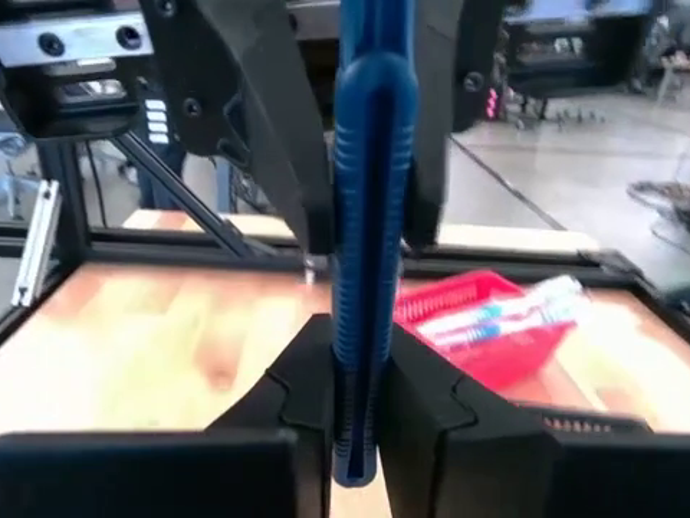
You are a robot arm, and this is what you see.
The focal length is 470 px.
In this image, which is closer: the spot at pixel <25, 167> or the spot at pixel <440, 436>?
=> the spot at pixel <440, 436>
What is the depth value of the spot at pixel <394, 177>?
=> approximately 2.5 inches
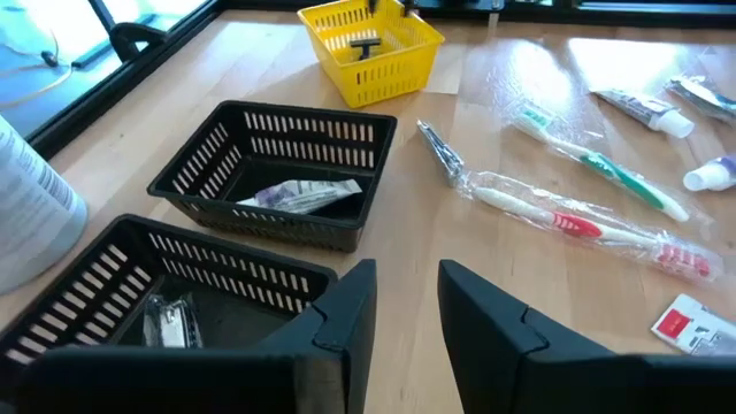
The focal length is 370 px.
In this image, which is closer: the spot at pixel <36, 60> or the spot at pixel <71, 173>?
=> the spot at pixel <71, 173>
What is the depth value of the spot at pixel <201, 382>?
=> approximately 1.4 inches
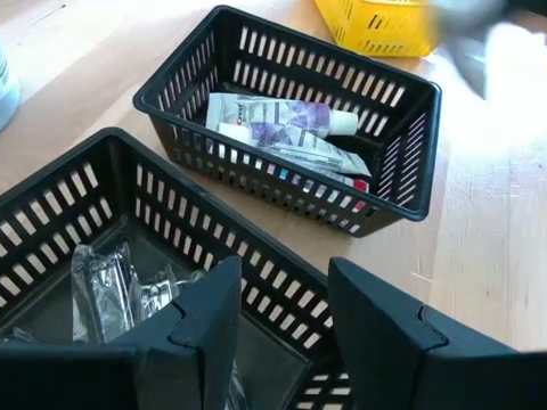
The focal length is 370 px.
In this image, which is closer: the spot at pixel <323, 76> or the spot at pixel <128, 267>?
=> the spot at pixel <128, 267>
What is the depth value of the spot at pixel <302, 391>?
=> approximately 6.5 inches
